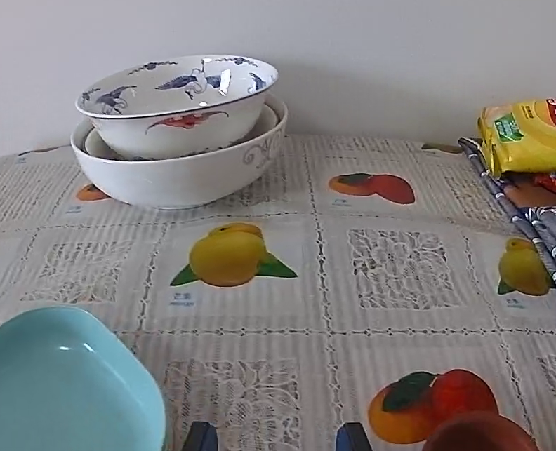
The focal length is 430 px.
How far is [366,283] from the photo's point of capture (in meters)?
0.31

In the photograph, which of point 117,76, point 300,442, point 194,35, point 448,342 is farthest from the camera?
point 194,35

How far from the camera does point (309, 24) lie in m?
0.45

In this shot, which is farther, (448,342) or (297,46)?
(297,46)

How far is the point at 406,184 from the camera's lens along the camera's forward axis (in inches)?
16.65

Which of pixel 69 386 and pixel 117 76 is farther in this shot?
pixel 117 76

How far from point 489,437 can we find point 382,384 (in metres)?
0.07

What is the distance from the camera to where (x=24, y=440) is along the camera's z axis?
0.19 m

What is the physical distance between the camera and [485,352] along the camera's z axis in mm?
256

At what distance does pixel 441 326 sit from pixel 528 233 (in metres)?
0.16

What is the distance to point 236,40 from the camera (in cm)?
45.8

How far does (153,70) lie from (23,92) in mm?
181

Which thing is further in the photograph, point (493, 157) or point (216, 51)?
point (216, 51)

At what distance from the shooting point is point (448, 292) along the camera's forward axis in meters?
0.30

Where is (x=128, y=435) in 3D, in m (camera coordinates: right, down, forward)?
(-0.078, 0.105, 0.194)

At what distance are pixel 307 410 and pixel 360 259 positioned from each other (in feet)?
0.45

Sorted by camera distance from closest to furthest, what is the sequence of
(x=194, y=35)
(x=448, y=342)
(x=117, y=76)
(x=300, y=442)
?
(x=300, y=442) → (x=448, y=342) → (x=117, y=76) → (x=194, y=35)

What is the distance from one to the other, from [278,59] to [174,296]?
311mm

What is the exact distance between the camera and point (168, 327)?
0.27 meters

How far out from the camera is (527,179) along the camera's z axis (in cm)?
44.1

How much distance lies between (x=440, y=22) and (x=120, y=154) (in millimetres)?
383

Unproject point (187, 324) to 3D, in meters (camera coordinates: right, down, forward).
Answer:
(-0.059, 0.063, 0.272)

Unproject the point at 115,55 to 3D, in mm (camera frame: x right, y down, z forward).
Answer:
(-182, -207, 451)
